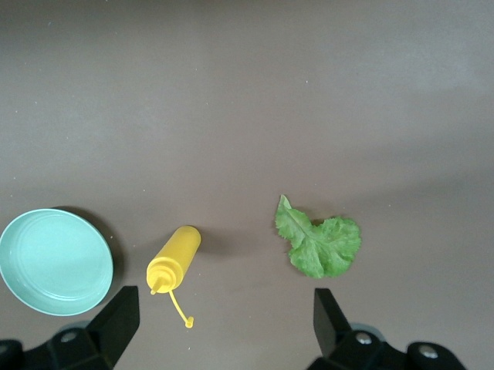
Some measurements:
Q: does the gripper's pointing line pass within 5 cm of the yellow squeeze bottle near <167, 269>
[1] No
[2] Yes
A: 1
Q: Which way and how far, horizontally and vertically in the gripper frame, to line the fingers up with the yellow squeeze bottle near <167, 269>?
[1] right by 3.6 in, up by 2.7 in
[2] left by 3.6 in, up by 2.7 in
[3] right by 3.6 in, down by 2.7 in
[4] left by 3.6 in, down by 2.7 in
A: 4
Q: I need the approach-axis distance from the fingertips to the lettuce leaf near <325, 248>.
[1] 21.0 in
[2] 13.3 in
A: 2
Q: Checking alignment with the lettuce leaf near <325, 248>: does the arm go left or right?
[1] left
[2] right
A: 2
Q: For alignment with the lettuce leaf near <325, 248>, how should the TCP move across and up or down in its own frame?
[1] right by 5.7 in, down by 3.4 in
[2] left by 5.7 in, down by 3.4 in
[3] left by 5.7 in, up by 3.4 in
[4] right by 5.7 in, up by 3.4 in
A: 1
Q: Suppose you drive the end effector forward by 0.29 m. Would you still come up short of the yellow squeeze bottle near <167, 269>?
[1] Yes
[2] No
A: 2
